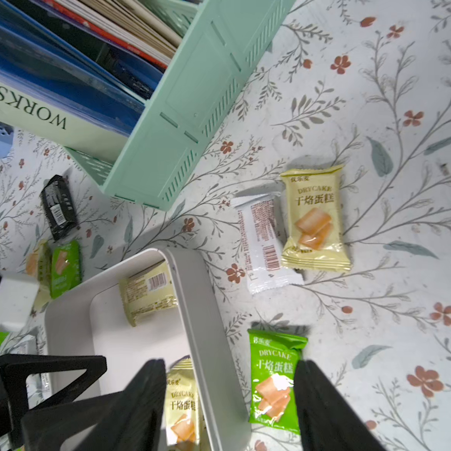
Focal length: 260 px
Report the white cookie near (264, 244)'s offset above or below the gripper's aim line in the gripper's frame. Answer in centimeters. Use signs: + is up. -3.2
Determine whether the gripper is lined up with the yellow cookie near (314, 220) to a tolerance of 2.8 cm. no
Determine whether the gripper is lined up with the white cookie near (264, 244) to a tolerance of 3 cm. no
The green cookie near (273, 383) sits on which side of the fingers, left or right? right
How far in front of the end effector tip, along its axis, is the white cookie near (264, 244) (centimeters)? 14.3
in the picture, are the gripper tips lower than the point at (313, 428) no
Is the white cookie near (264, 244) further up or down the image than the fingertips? up
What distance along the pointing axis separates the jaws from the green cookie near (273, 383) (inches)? 3.1
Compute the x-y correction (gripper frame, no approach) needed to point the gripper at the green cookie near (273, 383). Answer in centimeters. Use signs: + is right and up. 3.4, -12.1
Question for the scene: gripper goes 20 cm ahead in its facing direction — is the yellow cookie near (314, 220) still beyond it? no
